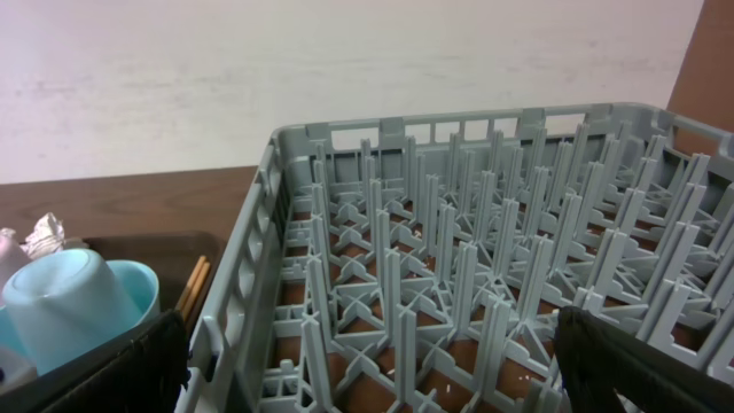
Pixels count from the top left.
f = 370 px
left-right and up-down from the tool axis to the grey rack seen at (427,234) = 0.064 meters to the right; 0.116 meters down.
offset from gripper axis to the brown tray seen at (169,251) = 0.220 meters to the left; 0.149 meters down.
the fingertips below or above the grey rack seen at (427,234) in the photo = Below.
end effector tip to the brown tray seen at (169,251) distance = 0.387 meters.
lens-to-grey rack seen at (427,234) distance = 0.385 meters.
